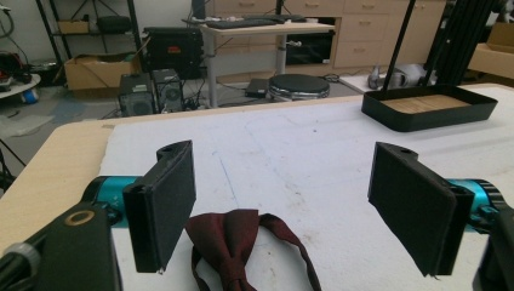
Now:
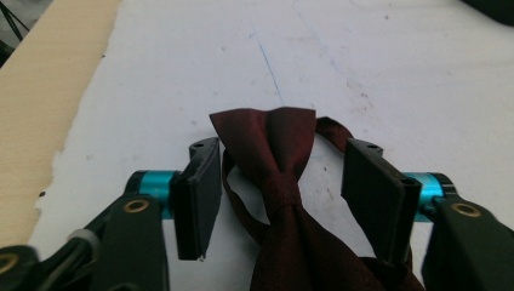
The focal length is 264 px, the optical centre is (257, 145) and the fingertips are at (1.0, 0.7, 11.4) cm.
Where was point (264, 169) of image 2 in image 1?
[220, 256]
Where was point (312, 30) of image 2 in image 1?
[260, 146]
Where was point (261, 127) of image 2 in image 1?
[219, 226]
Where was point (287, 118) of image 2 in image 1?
[238, 217]
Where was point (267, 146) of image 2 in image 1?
[223, 240]
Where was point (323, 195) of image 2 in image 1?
[267, 274]
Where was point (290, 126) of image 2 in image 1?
[239, 224]
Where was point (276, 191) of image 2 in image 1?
[228, 271]
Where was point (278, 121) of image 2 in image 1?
[231, 221]
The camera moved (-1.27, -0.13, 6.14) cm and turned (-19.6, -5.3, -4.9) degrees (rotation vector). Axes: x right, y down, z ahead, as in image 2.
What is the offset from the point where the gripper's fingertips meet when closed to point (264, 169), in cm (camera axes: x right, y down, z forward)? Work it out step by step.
Match in image 1: (220, 256)
Lens distortion: small
Without the rotation = (220, 256) rotated by (19.6, 5.3, 4.9) degrees = (242, 157)
Disparity in x = 242 - 264 = -22 px
Pixels from centre = 242 - 257 = -15 px
Depth = (focal length * move right - pixels from centre * move ahead) / disparity = (264 * (-1.27) - (-15) * 6.14) / (-22) = (-335.28 - (-92.1)) / (-22) = -243.18 / (-22) = 11.1 cm
Right of the camera = (x - centre x) * depth / focal length = (264 - 257) * 11.1 / 264 = 0.3 cm
Down from the camera = (y - centre y) * depth / focal length = (169 - 145) * 11.1 / 264 = 1.0 cm
From the fingertips = (right, down, depth) - fingertips = (0.3, 1.0, 11.1) - (1.0, 0.7, 11.4) = (-0.7, 0.3, -0.3) cm
Is that point where the fingertips would close? yes
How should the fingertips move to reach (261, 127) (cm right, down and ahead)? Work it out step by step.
Match in image 1: (219, 226)
Lens distortion: small
Without the rotation = (219, 226) rotated by (19.6, 5.3, 4.9) degrees = (242, 131)
Disparity in x = 242 - 261 = -19 px
Pixels from centre = 242 - 257 = -15 px
Depth = (focal length * move right - pixels from centre * move ahead) / disparity = (264 * (-1.27) - (-15) * 6.14) / (-19) = (-335.28 - (-92.1)) / (-19) = -243.18 / (-19) = 12.8 cm
Right of the camera = (x - centre x) * depth / focal length = (261 - 257) * 12.8 / 264 = 0.2 cm
Down from the camera = (y - centre y) * depth / focal length = (127 - 145) * 12.8 / 264 = -0.9 cm
From the fingertips = (right, down, depth) - fingertips = (0.2, -0.9, 12.8) - (1.0, 0.7, 11.4) = (-0.8, -1.6, 1.4) cm
Is that point where the fingertips would close? no
